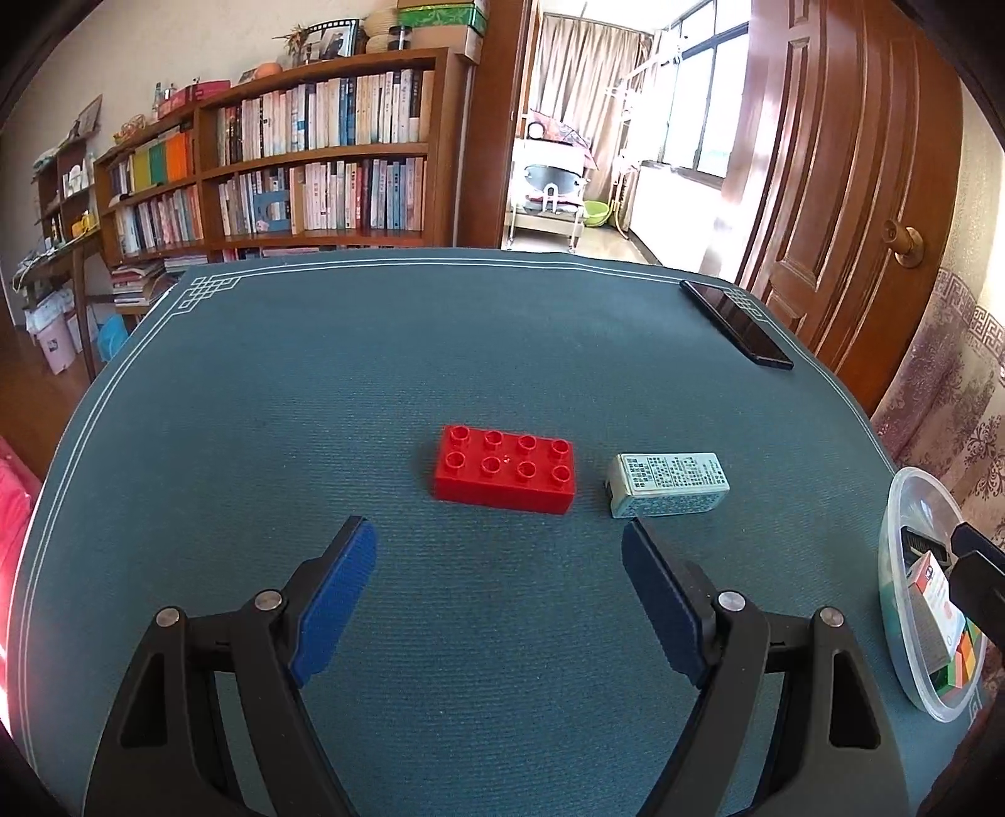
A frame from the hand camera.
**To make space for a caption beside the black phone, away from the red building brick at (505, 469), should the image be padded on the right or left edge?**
right

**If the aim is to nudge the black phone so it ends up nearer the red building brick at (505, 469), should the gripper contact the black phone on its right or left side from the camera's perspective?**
right

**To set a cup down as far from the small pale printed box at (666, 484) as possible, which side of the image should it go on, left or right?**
left

